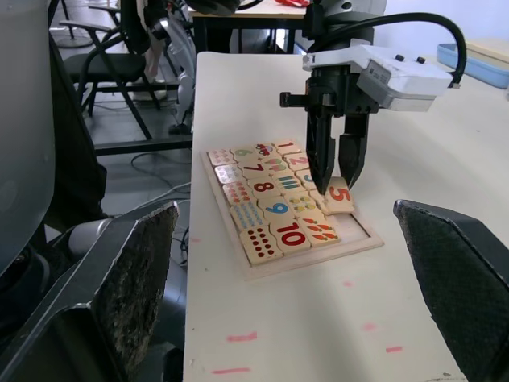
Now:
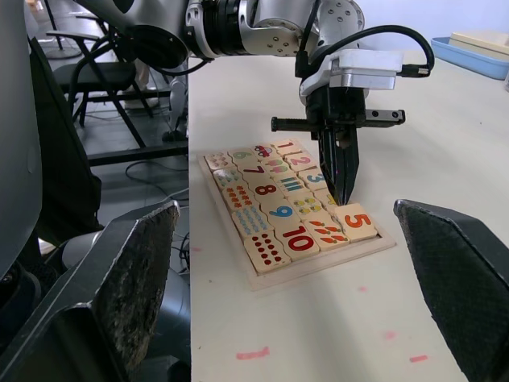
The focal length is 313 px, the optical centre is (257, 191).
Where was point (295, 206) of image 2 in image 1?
[290, 204]
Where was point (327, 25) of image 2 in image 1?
moved
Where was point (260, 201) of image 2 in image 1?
[258, 198]
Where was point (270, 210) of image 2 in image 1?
[266, 206]
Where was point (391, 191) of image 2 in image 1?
[383, 194]
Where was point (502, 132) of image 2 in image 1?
[498, 141]
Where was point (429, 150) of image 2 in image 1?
[425, 156]
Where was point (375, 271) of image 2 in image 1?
[361, 268]
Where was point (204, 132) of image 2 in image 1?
[209, 129]
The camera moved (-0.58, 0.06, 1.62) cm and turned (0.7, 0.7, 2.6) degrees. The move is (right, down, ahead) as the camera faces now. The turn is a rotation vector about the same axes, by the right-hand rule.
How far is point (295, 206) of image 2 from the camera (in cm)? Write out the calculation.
Match in image 1: (290, 204)
Lens distortion: small
With the camera's turn undone = (290, 204) rotated by (-0.7, -0.7, -2.6) degrees = (287, 206)
Shift in x = 287 − 295 = -8 px, too small to triangulate
Depth by eye ≈ 29.2 cm
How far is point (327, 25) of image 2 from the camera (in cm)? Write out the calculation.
Match in image 1: it moved, so can't triangulate
Depth by eye ≈ 28.9 cm
